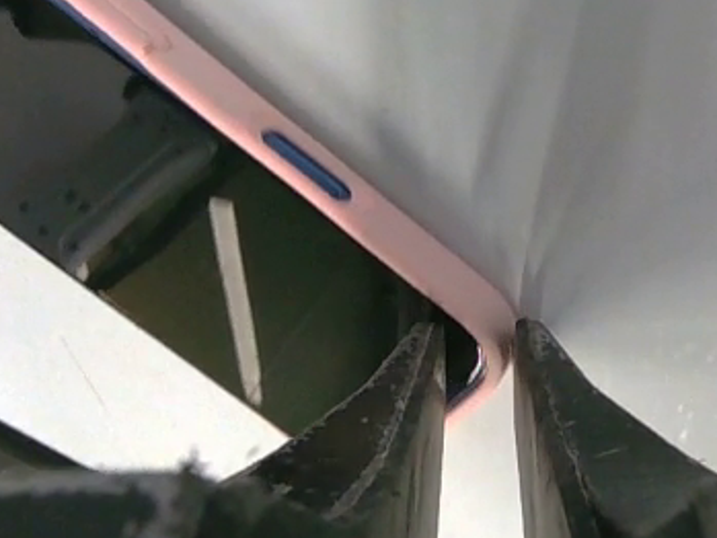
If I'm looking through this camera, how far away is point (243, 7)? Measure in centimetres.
14.9 cm
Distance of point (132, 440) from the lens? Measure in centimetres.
28.6 cm
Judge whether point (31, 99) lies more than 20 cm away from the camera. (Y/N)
N
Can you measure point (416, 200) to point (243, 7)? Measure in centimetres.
4.7 cm
